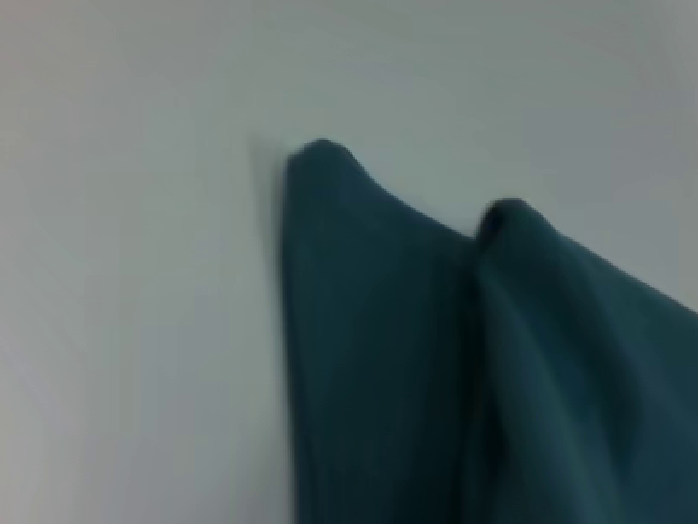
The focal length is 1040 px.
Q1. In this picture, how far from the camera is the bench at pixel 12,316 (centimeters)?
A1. 22.1 cm

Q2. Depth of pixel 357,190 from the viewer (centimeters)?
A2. 32.7 cm

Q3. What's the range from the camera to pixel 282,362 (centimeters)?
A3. 26.7 cm

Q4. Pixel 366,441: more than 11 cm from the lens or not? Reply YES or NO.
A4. YES

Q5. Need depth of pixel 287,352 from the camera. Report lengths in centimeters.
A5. 27.1 cm

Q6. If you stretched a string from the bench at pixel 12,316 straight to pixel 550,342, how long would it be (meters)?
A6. 0.165 m

